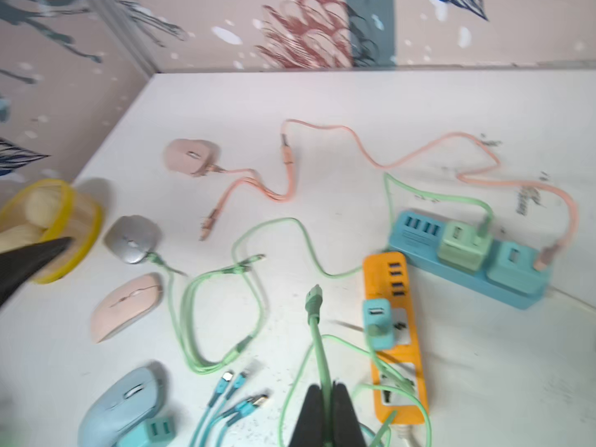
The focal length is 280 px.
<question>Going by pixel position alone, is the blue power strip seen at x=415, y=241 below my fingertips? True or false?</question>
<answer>False.</answer>
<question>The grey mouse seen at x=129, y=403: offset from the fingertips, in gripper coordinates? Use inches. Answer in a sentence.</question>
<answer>The fingertips will meet the grey mouse seen at x=129, y=403 after a gripper-frame move of 9.1 in to the left, 8.5 in down and 5.7 in forward.</answer>
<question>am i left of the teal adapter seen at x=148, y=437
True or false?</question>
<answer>False.</answer>
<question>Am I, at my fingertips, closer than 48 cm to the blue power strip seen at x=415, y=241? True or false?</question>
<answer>True.</answer>
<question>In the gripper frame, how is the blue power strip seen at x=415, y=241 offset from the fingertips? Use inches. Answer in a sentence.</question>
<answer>The hand-frame displacement from the fingertips to the blue power strip seen at x=415, y=241 is 3.9 in to the right, 2.2 in down and 8.8 in forward.</answer>
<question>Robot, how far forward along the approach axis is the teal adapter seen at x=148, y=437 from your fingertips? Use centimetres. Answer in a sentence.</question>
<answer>The remaining forward travel before the fingers are even with the teal adapter seen at x=148, y=437 is 10.9 cm.</answer>
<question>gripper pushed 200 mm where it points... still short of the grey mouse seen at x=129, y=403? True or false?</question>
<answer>False.</answer>
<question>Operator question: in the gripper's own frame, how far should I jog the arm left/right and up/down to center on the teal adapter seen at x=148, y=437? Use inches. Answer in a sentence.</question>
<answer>The in-plane displacement from the gripper axis to the teal adapter seen at x=148, y=437 amounts to 7.4 in to the left and 8.4 in down.</answer>
